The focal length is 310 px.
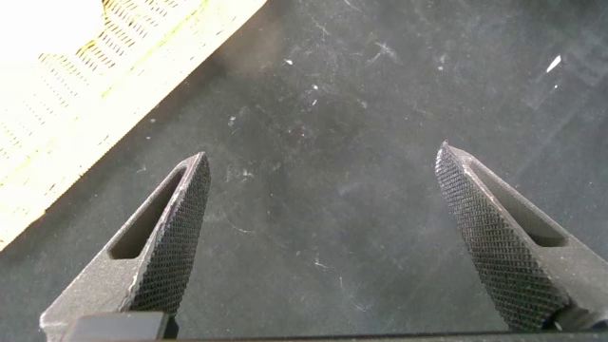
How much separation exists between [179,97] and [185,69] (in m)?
0.027

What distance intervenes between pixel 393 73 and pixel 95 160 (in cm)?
29.9

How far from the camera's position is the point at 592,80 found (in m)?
0.295

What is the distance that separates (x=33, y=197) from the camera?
0.263 metres

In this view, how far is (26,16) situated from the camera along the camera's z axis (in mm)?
288

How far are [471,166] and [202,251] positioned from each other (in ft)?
0.772

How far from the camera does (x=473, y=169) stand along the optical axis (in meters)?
0.101

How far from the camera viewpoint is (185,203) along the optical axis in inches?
3.78

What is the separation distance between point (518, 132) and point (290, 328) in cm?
27.4

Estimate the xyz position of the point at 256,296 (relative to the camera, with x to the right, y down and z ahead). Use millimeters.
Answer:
(-36, 110, 266)

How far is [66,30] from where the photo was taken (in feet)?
0.979

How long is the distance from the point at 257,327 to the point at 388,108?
0.230m

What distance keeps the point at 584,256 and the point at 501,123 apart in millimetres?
256

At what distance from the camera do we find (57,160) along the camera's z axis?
25.5cm

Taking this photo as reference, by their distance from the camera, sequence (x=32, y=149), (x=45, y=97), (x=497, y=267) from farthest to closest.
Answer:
(x=45, y=97), (x=32, y=149), (x=497, y=267)

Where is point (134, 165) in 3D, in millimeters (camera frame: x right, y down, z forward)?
(-155, -4, 289)

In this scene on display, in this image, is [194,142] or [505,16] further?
[505,16]

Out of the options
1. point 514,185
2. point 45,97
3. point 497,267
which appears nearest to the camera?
point 497,267

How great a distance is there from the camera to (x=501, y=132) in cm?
28.6

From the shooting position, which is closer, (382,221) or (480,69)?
(382,221)

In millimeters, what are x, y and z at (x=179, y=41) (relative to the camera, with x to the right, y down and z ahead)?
(-104, -113, 267)

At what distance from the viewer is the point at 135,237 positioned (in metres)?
0.083

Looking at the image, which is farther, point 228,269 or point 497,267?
point 228,269
